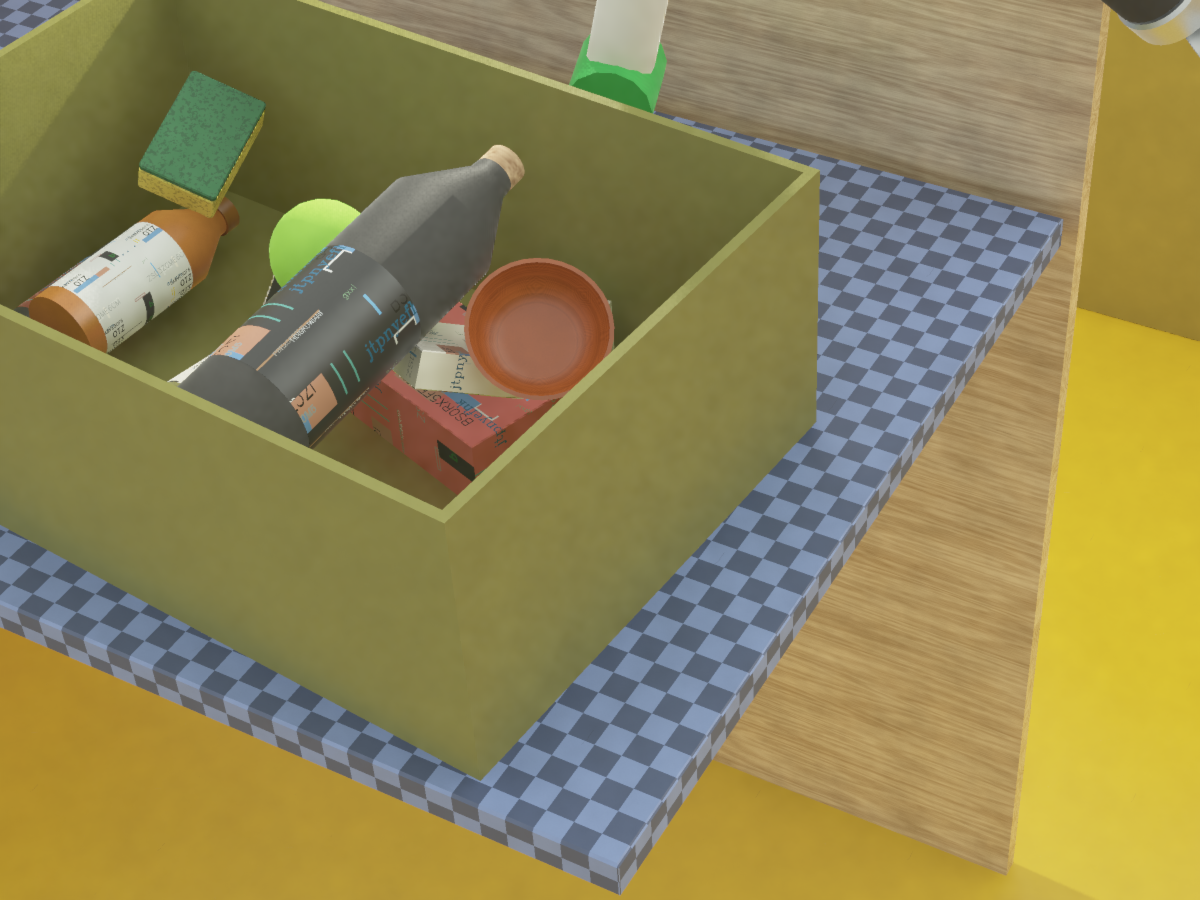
Query: What's the distance to the bowl seen at <538, 328> from the camera position? Measure in m. A rough figure will do.
Result: 1.5
Query: Can you tell me whether the sponge seen at <201, 144> or the bottle seen at <361, 302> is closer to the camera?
Result: bottle
Query: How far from the camera would you say the surface at <507, 392> is? Measure in m. A rough figure will do.
Result: 1.4
Query: Tell me how far into the scene the surface at <133, 447> sits, measured from the camera. Measure in m. A rough figure will do.
Result: 1.4
